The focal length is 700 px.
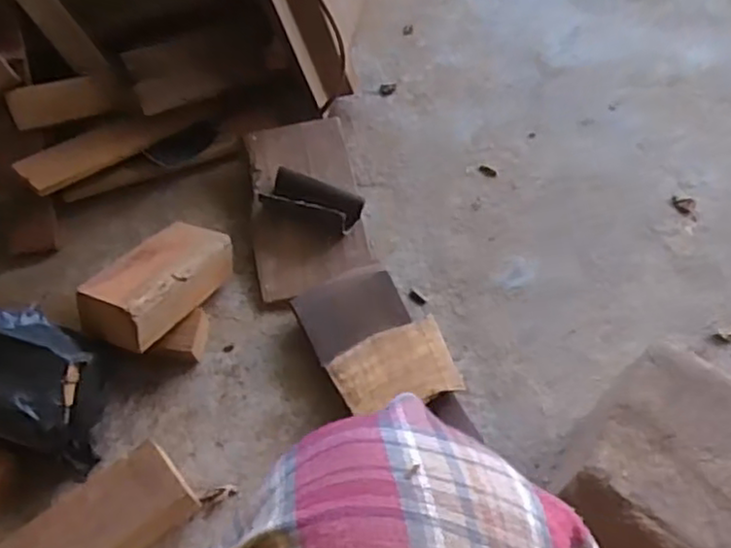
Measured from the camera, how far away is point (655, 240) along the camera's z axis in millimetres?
761

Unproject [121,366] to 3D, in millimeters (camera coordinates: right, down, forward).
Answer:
(-236, 89, 679)

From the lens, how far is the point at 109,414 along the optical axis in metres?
0.67

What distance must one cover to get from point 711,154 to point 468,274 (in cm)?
33.2

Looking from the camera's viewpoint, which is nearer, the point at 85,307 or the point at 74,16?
the point at 85,307

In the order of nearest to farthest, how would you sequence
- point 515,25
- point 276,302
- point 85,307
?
point 85,307 → point 276,302 → point 515,25

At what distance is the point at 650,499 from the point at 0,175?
2.238 feet

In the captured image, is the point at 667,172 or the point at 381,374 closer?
the point at 381,374

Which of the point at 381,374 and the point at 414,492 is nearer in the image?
the point at 414,492

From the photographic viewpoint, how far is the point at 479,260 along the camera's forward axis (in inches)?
29.63

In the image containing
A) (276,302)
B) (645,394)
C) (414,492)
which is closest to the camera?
(414,492)

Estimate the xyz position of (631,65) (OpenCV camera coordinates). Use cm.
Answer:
(34.2, -26.8, 90.5)

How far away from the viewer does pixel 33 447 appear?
60.9cm

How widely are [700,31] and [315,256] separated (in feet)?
2.06

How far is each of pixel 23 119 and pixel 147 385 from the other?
1.035 feet

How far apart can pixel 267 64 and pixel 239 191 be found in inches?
5.73

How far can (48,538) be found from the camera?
567 millimetres

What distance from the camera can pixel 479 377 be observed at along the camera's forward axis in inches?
27.02

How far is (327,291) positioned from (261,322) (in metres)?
0.08

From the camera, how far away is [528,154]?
823mm

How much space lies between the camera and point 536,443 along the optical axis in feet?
2.12

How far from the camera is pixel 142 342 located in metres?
0.63

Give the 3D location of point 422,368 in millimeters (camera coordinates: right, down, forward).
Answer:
(52, 87, 648)
